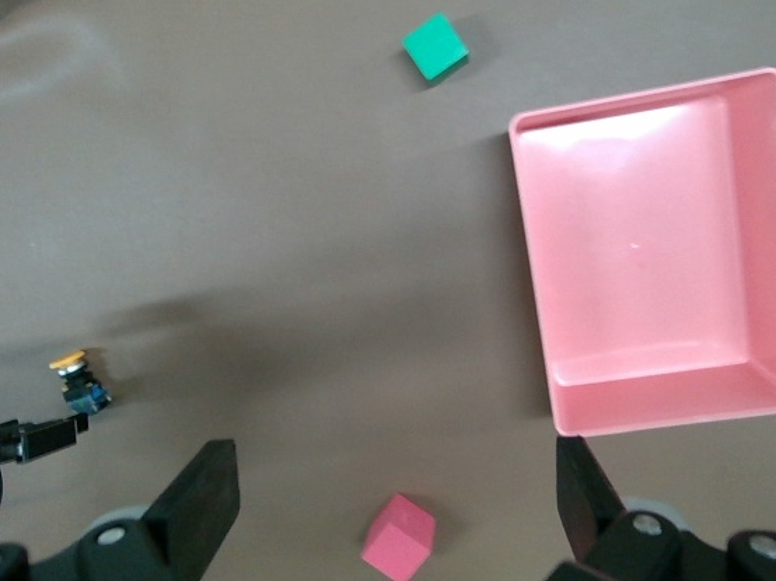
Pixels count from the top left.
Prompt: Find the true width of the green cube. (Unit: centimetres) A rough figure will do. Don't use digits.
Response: five centimetres

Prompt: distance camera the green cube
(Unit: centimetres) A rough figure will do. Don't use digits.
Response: fifty-four centimetres

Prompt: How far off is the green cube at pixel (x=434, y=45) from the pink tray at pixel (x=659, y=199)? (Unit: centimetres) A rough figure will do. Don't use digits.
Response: twenty-nine centimetres

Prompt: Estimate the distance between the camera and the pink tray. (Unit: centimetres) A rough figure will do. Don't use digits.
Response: fifty-nine centimetres

